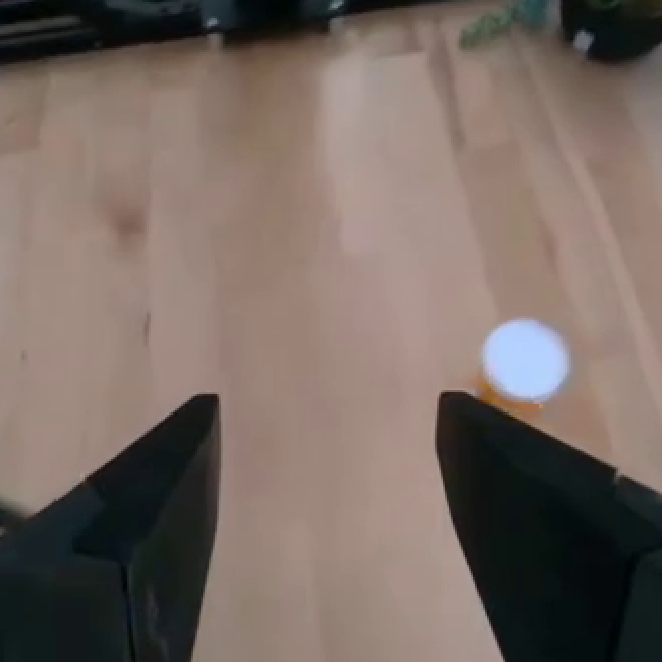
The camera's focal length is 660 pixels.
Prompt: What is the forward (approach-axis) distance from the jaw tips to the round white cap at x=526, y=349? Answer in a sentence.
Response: The along-axis distance from the fingertips to the round white cap at x=526, y=349 works out to 9.2 in.

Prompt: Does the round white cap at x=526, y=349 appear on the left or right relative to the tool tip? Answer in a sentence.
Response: The lateral correction needed for the round white cap at x=526, y=349 is to the right.

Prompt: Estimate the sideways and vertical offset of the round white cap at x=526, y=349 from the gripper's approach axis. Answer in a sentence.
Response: To center the round white cap at x=526, y=349 on the tool axis, the gripper moves 4.9 in to the right and 3.5 in down.

